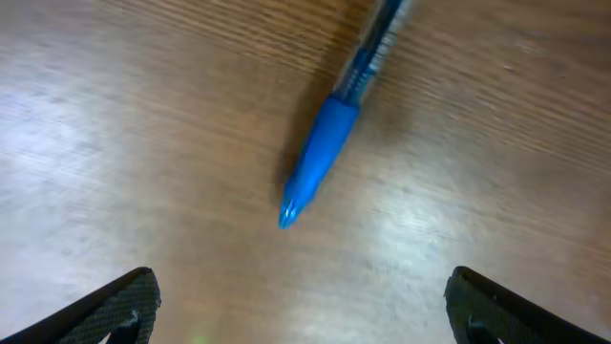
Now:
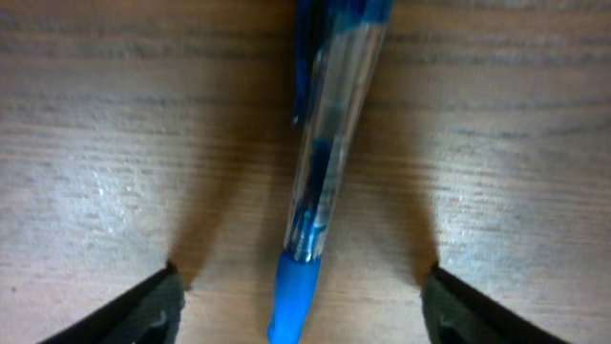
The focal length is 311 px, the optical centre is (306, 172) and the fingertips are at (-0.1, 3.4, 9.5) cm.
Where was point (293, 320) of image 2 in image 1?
[317, 169]
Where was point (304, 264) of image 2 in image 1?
[348, 105]
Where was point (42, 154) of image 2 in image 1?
out of view
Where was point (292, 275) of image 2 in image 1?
[333, 116]
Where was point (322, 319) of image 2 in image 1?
[330, 192]
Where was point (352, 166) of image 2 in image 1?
[405, 32]
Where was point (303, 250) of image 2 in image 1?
[352, 88]
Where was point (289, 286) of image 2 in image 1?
[327, 128]
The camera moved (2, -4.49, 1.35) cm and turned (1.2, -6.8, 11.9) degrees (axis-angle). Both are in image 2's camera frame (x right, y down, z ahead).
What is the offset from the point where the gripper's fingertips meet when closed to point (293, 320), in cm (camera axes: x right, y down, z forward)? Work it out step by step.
In image 1: (317, 169)
Lens distortion: small
Without the rotation = (317, 169) rotated by (-1.2, 6.8, -11.9) degrees = (354, 169)
Parallax in y = 169 - 320 = -151 px
Pixels from centre = 169 - 172 = -3 px
Depth = (focal length * move down - pixels from centre * move ahead) / parallax = (311 * (-4.49) - (-3) * 1.35) / (-151) = (-1396.39 - (-4.05)) / (-151) = -1392.34 / (-151) = 9.2 cm
Right of the camera = (x - centre x) * depth / focal length = (293 - 306) * 9.2 / 311 = -0.4 cm
Down from the camera = (y - centre y) * depth / focal length = (320 - 172) * 9.2 / 311 = 4.4 cm
From the fingertips = (right, down, depth) - fingertips = (-0.4, 4.4, 9.2) - (-0.1, 3.4, 9.5) = (-0.3, 1.0, -0.3) cm
Is that point where the fingertips would close? yes
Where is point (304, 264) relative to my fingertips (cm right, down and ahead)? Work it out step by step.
In image 1: (348, 105)
Lens distortion: small
Without the rotation = (348, 105) rotated by (-1.2, 6.8, -11.9) degrees = (371, 99)
Parallax in y = 99 - 264 = -165 px
Pixels from centre = 99 - 172 = -73 px
Depth = (focal length * move down - pixels from centre * move ahead) / parallax = (311 * (-4.49) - (-73) * 1.35) / (-165) = (-1396.39 - (-98.55)) / (-165) = -1297.84 / (-165) = 7.9 cm
Right of the camera = (x - centre x) * depth / focal length = (304 - 306) * 7.9 / 311 = -0.1 cm
Down from the camera = (y - centre y) * depth / focal length = (264 - 172) * 7.9 / 311 = 2.3 cm
From the fingertips = (right, down, depth) - fingertips = (-0.1, 2.3, 7.9) - (-0.1, 3.4, 9.5) = (0.0, -1.1, -1.6) cm
Is that point where the fingertips would close? maybe
